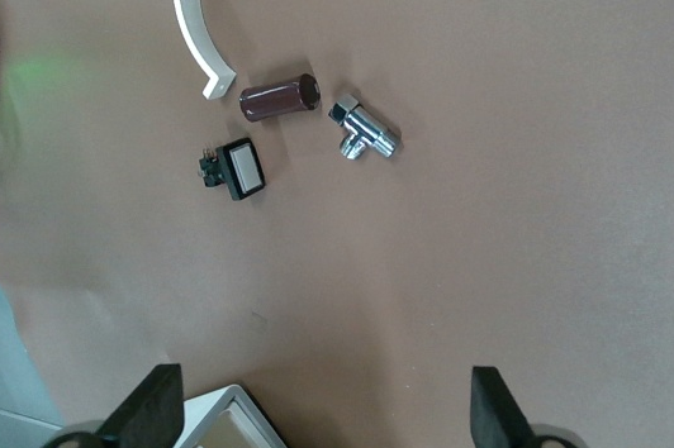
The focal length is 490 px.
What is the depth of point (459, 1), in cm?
33.3
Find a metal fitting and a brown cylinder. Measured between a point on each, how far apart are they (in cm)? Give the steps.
Metal fitting: at (369, 133), depth ≈ 37.7 cm
Brown cylinder: at (295, 94), depth ≈ 38.1 cm
Offset across the image ≈ 6.5 cm
Depth offset = 38.1 − 37.7 = 0.4 cm
Distance = √(offset across the image² + depth offset²) = √(6.5² + 0.4²) = 6.5 cm
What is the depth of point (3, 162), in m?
0.62
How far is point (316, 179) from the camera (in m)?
0.44
